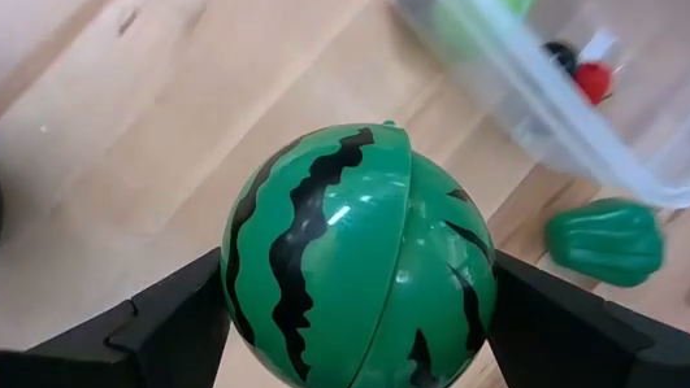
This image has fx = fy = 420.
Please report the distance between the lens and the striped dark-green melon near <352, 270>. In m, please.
0.074 m
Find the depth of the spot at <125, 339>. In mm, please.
59 mm
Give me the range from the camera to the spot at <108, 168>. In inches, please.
7.8 in
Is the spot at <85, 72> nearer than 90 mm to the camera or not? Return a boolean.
false
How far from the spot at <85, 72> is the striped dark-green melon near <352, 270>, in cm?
18.0 cm
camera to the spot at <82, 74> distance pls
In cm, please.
18.7 cm
